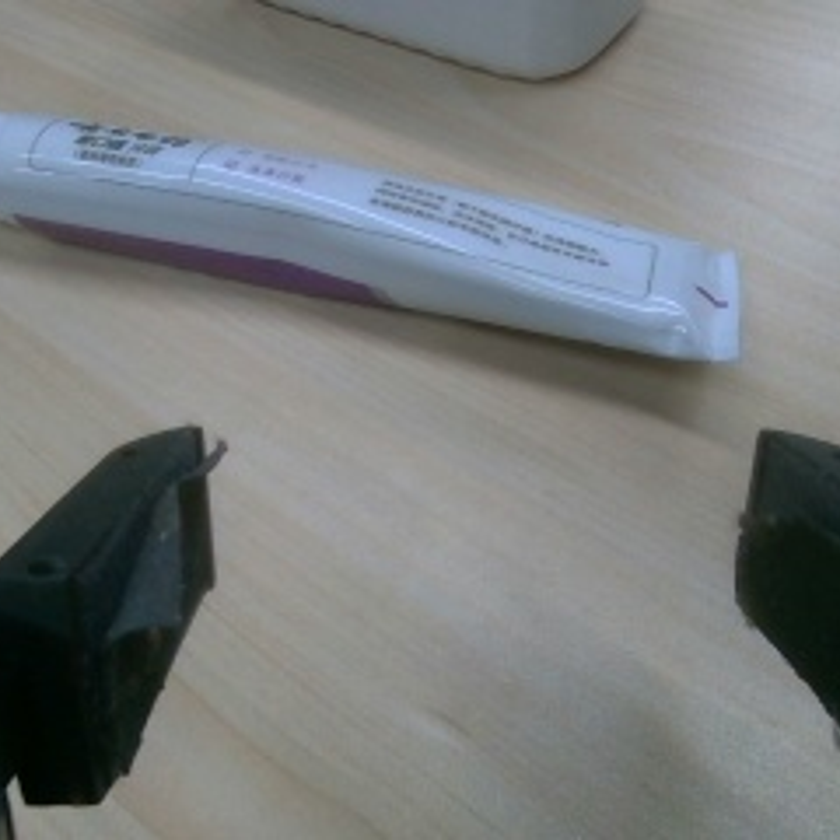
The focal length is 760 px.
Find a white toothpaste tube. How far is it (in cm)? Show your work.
Pixel: (278, 218)
Edge pixels: (327, 296), (351, 169)
Size in pixels = √((351 - 327)² + (296 - 169)²) = 129 px
Physical size ≈ 2.9 cm
Distance from the camera = focal length · physical size / size in pixels = 760 · 2.9 / 129 = 17.1 cm
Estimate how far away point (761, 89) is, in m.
0.220
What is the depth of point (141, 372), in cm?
18.1
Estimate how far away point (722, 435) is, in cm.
15.7
